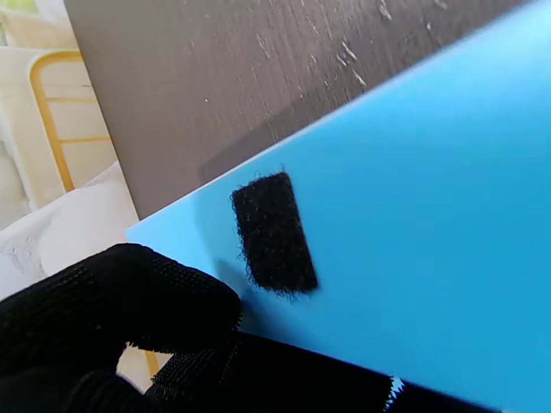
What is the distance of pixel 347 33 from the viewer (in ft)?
0.356

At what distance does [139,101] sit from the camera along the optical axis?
262 mm

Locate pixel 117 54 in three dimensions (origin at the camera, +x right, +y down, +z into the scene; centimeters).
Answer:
(-13.9, -13.4, 26.8)

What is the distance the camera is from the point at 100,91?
0.345 meters

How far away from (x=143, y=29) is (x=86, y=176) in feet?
0.742

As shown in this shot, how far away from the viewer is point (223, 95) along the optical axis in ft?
0.558

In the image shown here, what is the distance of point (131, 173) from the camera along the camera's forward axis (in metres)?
0.351

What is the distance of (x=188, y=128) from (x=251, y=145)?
0.227ft

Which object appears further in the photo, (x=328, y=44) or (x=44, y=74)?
(x=44, y=74)

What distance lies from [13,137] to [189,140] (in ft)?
0.842

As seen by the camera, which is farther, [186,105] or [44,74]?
[44,74]

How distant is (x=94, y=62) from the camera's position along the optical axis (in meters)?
0.326

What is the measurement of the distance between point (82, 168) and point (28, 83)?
112 mm

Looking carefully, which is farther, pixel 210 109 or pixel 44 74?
pixel 44 74

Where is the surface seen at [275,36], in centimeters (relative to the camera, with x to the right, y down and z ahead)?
(0.0, -6.9, 13.1)

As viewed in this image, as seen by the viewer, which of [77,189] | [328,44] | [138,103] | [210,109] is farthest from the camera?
[77,189]

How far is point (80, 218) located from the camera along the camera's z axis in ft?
1.167

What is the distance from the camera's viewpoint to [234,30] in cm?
14.7

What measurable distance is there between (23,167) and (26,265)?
11.0 centimetres

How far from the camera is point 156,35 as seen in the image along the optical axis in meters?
0.205

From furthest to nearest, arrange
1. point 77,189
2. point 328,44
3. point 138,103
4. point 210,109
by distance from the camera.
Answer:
point 77,189, point 138,103, point 210,109, point 328,44

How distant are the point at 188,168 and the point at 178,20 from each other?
0.095 m

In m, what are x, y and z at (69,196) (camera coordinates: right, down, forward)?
(-0.247, -0.012, 0.352)
